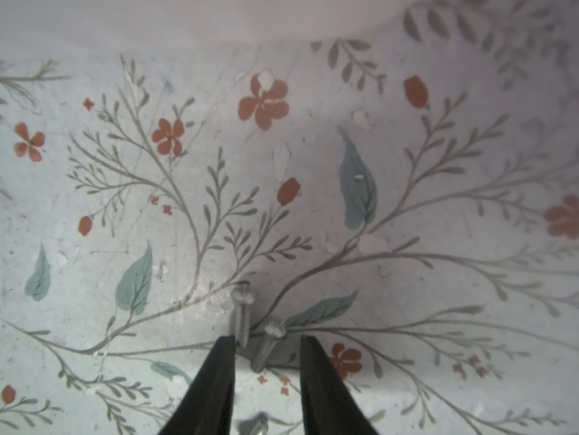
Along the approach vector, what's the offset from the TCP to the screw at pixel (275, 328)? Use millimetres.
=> 6 mm.
